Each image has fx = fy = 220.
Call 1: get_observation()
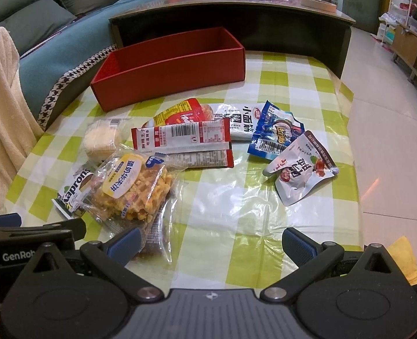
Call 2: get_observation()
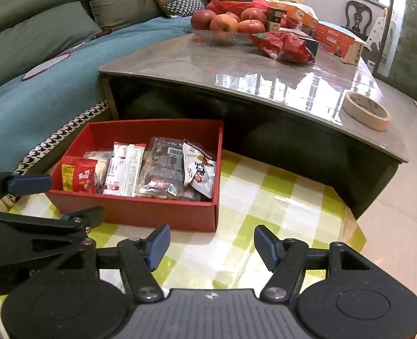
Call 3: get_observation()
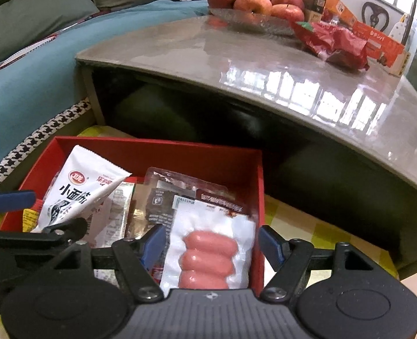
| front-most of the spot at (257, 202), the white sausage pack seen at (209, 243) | The white sausage pack seen at (209, 243) |
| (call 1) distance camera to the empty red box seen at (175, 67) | 345 millimeters |
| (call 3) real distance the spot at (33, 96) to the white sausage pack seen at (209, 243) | 336 millimeters |
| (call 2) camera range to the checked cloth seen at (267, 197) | 340 millimeters |
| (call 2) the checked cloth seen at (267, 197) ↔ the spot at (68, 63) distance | 657 millimeters |
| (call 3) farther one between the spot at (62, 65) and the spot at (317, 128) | The spot at (62, 65) |
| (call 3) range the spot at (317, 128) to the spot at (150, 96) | 198 millimeters |
